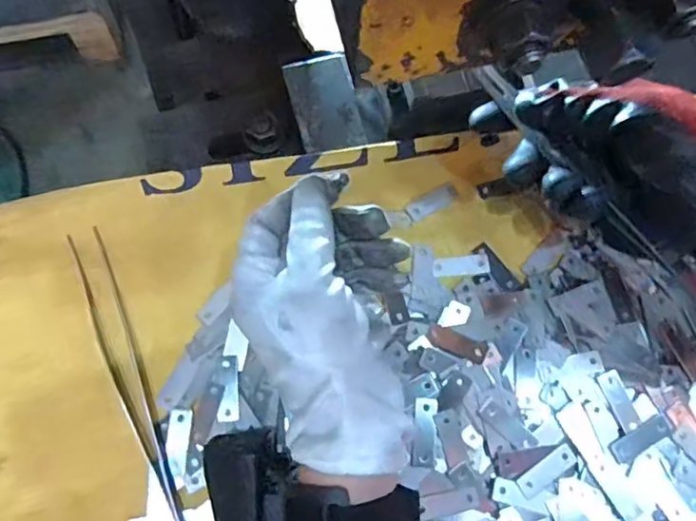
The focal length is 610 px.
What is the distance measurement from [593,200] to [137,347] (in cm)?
25.3

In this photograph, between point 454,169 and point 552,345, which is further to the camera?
point 454,169

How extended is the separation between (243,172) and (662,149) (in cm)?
22.6

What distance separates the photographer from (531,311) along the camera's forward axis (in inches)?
13.79

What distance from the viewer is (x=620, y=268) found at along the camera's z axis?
0.359 meters

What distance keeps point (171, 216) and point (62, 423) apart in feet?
0.422

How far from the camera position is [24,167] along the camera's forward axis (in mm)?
1091

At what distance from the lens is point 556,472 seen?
0.327 meters

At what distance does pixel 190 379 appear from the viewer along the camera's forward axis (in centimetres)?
33.9

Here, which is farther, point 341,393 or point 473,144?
point 473,144

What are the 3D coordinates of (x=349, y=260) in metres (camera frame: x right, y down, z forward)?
(0.001, 0.000, 0.308)

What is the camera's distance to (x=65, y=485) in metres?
0.315

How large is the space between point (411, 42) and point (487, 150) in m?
0.185

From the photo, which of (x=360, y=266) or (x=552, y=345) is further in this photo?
(x=552, y=345)

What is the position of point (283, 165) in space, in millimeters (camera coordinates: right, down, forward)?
(-39, -57, 367)

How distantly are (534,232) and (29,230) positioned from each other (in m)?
0.302

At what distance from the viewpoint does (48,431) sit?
0.323 metres

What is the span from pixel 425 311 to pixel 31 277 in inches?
8.88

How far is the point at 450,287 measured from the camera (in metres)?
0.358

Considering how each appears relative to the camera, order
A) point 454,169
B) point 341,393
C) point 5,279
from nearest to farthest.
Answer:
point 341,393 → point 5,279 → point 454,169

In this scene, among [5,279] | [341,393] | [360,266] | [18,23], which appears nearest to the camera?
[341,393]

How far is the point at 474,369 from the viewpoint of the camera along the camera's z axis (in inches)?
13.26

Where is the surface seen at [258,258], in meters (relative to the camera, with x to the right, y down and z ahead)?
(-0.043, -0.001, 0.287)
